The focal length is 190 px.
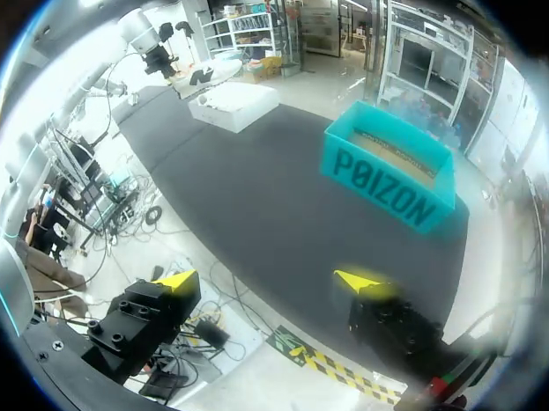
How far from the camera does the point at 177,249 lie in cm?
128.5

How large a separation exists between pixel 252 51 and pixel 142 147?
12.573 ft

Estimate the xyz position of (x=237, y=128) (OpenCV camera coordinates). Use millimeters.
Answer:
(-153, -320, 720)

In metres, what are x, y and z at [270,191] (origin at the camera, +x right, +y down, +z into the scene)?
(-0.011, -0.042, 0.558)

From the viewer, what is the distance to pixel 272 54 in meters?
2.671

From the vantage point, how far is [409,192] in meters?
0.375

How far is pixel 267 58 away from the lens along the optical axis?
257.4 cm

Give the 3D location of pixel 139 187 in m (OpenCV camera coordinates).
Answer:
(-1.534, -0.205, 1.716)

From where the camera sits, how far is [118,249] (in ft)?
4.304

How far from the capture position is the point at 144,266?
4.001 feet

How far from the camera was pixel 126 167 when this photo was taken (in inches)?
71.03

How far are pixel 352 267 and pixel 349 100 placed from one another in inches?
107.62

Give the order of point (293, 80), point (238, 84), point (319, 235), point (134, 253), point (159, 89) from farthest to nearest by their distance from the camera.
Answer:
point (293, 80) > point (159, 89) > point (134, 253) > point (238, 84) > point (319, 235)

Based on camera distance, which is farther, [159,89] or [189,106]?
[159,89]

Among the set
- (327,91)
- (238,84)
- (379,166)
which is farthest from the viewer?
(327,91)

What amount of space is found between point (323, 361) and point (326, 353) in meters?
0.058

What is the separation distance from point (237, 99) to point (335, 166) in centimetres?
53.6

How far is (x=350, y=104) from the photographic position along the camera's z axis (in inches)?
88.64

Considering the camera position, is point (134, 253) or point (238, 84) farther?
point (134, 253)

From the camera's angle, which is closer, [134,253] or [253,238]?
[253,238]

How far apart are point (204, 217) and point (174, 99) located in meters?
1.226

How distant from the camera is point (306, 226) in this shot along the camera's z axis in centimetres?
48.7

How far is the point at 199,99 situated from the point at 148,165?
0.419 meters
